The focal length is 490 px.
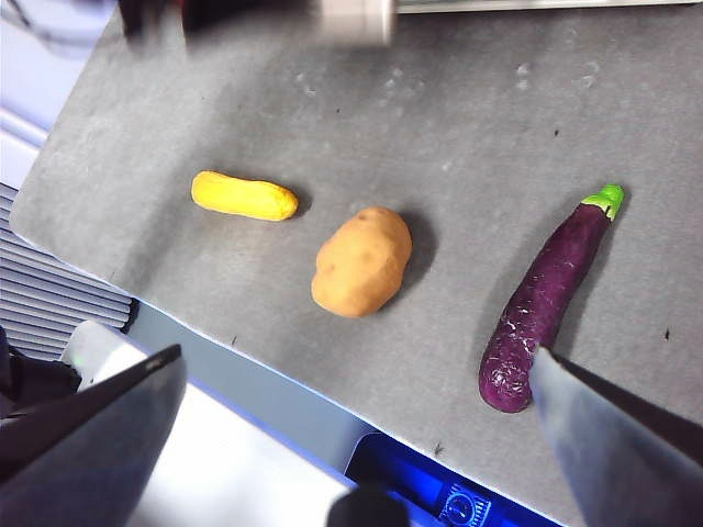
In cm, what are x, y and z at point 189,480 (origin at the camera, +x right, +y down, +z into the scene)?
(-15.2, 19.5, 44.3)

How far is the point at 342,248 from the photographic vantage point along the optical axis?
0.370 metres

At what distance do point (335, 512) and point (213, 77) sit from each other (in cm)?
59.7

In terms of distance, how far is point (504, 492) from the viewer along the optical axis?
31.8cm

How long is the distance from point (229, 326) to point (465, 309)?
23.4 centimetres

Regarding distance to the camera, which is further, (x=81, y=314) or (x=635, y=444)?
(x=81, y=314)

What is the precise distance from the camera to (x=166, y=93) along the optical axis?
0.663 meters

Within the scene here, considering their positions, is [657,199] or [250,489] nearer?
[657,199]

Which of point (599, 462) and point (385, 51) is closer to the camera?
point (599, 462)

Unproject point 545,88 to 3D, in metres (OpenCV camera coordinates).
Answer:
(0.146, -0.137, 0.392)

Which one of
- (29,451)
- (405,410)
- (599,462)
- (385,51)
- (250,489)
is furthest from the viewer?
(385,51)

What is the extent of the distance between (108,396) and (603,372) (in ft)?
0.973

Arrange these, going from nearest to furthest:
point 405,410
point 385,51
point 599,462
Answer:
point 599,462 < point 405,410 < point 385,51

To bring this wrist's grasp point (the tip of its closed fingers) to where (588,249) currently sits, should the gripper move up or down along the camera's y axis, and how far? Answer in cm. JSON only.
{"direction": "up", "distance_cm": 3.4}

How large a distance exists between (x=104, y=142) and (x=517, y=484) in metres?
0.677

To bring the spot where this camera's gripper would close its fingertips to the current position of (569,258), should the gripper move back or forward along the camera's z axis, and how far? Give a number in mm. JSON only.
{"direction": "forward", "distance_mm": 179}

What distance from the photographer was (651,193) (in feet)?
1.081

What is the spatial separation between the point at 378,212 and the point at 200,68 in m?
0.403

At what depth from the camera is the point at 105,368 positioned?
0.551 m

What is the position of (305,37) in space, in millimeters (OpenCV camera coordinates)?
(-61, -252, 558)

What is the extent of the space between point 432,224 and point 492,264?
0.062m

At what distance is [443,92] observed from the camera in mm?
440

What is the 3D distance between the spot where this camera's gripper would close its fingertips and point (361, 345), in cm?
27.1

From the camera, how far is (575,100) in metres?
0.377

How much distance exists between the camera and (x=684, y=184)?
322 millimetres

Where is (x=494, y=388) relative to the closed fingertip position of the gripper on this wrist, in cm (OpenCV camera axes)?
(8.4, 5.3, 17.5)

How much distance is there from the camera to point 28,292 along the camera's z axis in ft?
4.767
